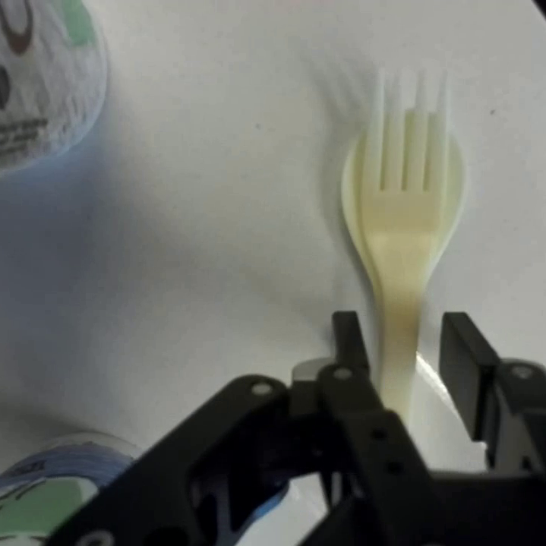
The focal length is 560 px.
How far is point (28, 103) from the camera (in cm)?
10.9
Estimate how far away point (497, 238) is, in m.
0.174
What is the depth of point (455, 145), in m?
0.166
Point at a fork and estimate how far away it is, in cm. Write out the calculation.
Position in the image: (402, 213)
Endpoints: (364, 245), (442, 245)
Size in pixels = 442 - 364 = 78 px
Actual size: about 2.4 cm
Depth = focal length * actual size / size in pixels = 560 * 2.4 / 78 = 17.2 cm
